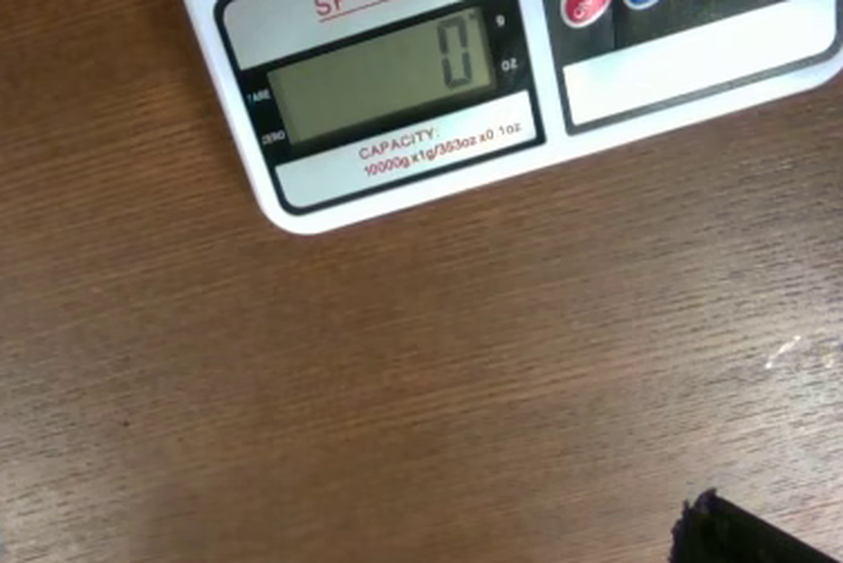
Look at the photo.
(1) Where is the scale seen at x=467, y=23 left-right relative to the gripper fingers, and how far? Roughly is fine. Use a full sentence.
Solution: The lateral move that lines the hand up with the scale seen at x=467, y=23 is 1 inch to the right.
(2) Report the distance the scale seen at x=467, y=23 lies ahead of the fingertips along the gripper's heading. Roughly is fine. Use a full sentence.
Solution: Only counting the approach direction, the scale seen at x=467, y=23 is forward of the fingertip plane by 4 inches.
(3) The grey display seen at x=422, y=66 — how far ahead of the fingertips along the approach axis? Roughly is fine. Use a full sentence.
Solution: Only counting the approach direction, the grey display seen at x=422, y=66 is forward of the fingertip plane by 4 inches.
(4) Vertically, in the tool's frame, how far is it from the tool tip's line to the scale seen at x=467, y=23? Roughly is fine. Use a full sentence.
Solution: In the gripper frame, the scale seen at x=467, y=23's up/down displacement from the approach line is 2 inches up.
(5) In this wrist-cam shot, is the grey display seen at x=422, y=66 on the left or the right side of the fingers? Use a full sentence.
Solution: Horizontally, the grey display seen at x=422, y=66 is offset from the gripper to the right.
